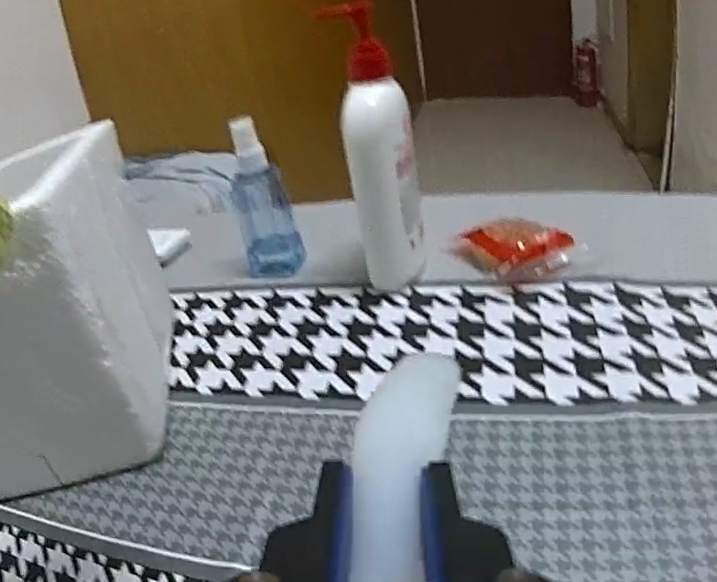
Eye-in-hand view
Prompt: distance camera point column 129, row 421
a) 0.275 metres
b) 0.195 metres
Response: a

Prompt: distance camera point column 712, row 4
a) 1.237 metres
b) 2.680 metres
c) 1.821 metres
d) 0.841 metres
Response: a

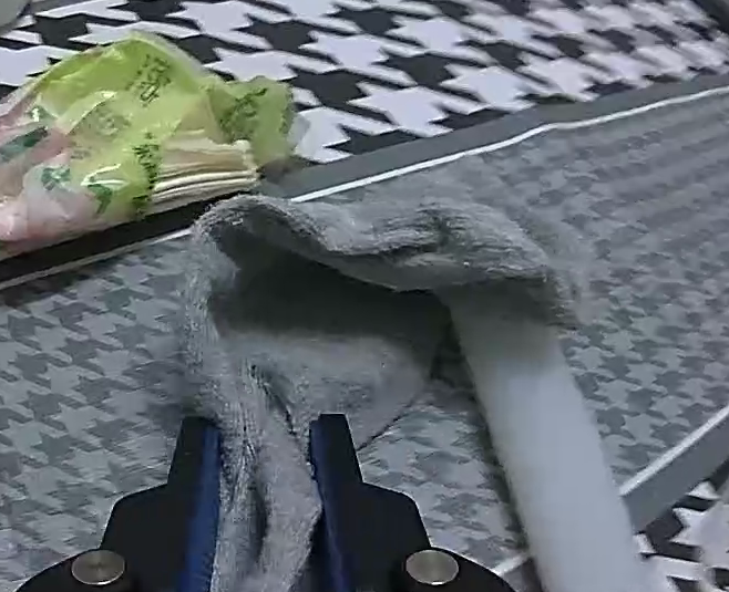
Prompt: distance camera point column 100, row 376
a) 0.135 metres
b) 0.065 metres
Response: a

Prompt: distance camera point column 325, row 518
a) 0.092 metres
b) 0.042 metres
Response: a

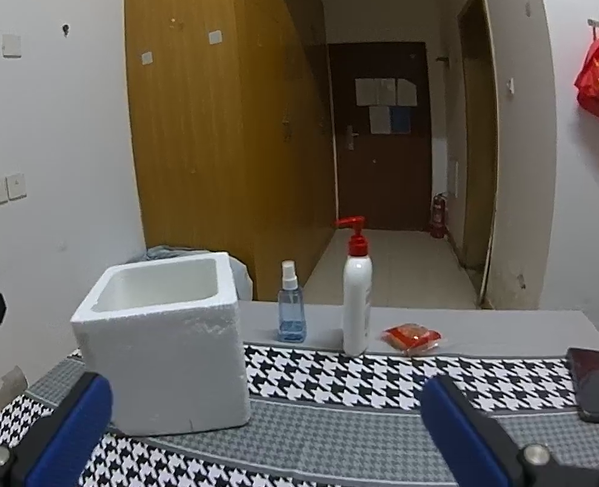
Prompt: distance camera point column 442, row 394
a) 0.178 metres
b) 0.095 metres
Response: b

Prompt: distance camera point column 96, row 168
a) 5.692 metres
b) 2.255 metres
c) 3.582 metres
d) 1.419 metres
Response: d

